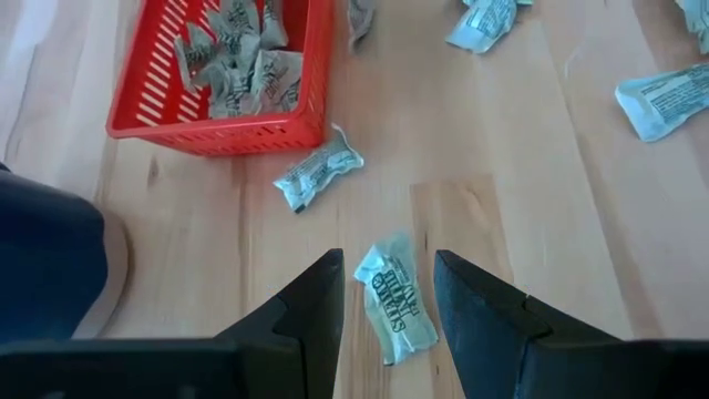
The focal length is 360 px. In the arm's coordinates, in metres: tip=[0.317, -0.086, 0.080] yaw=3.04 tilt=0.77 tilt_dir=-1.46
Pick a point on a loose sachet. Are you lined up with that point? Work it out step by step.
Loose sachet: pixel (390, 299)
Going straight down, the gripper lands at: (408, 298)
Error right in the picture ≈ -0.009 m
Error up in the picture ≈ 0.000 m
Picture right, in the arm's axes = (cos(yaw), sin(yaw)) = (cos(3.04), sin(3.04)) = (-0.995, 0.101)
Picture up, in the arm's axes = (-sin(yaw), cos(yaw)) = (-0.101, -0.995)
Move = error right * picture right + error up * picture up = -0.009 * (-0.995, 0.101) + 0.000 * (-0.101, -0.995) = (0.009, -0.001) m
New position = tip + move = (0.317, -0.086) + (0.009, -0.001) = (0.326, -0.087) m
Distance to move = sqrt(0.009^2 + (-0.001)^2) = 0.009 m
Lined up (within 0.02 m)? 0.009 < 0.02, so yes
